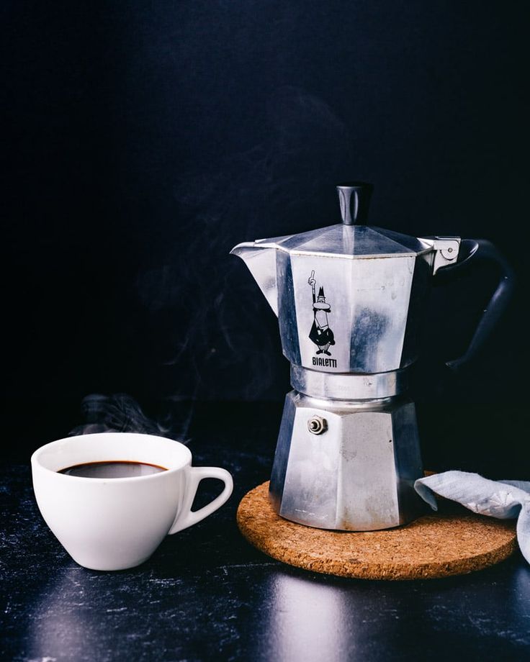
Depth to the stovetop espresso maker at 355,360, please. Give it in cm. 80.8 cm
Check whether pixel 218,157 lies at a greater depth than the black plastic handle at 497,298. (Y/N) Y
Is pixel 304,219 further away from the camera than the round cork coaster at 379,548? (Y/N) Y
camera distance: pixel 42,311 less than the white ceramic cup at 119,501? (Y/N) N
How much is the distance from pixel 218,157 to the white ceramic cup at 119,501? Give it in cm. 45.0 cm
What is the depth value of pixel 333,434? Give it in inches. 32.1 in
